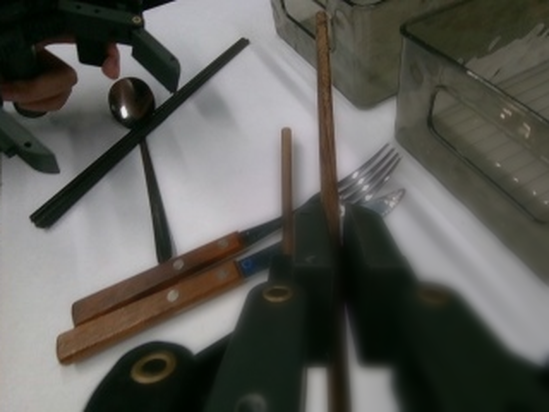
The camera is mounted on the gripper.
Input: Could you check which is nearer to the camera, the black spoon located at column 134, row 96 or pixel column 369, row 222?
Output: pixel column 369, row 222
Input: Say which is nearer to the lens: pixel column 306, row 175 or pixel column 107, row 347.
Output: pixel column 107, row 347
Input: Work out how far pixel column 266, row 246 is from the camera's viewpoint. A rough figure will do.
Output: about 22cm
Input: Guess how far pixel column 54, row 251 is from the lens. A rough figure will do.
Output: about 25cm
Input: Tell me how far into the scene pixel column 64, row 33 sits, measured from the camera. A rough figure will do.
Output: about 24cm
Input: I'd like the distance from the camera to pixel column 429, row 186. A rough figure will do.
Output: about 22cm
